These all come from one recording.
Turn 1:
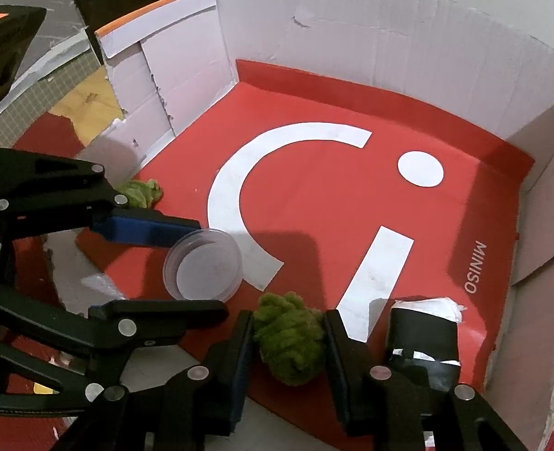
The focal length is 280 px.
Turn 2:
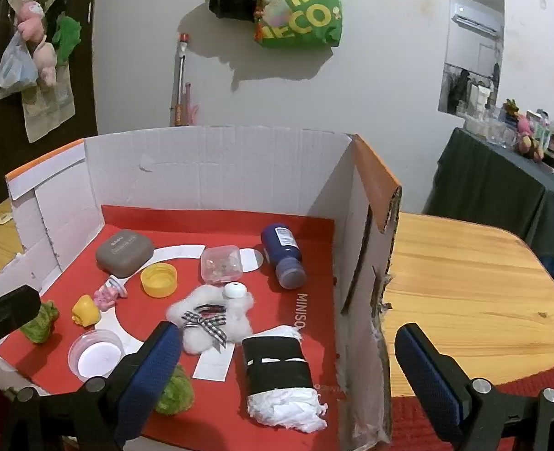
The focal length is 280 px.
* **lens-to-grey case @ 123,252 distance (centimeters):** 23
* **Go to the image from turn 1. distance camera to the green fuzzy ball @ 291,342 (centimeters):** 10
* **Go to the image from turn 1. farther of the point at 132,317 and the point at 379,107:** point at 379,107
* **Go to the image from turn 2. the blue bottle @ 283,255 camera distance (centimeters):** 22
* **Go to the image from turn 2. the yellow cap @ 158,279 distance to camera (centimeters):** 21
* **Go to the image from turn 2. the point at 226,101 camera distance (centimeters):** 119
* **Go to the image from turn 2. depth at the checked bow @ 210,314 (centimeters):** 17
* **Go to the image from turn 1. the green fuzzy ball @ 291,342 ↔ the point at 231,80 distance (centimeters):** 24
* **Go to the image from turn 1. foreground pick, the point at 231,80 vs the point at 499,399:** point at 499,399
